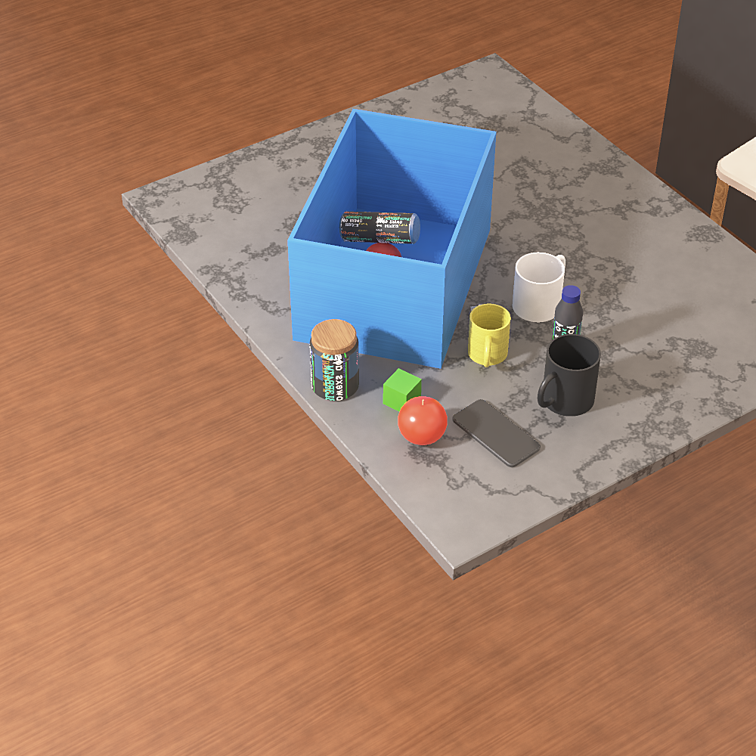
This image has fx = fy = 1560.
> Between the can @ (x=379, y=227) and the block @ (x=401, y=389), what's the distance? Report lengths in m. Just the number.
0.34
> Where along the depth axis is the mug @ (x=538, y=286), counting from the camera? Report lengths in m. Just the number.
2.64
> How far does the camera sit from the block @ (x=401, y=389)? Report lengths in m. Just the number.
2.51
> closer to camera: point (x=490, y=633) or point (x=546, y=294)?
point (x=546, y=294)
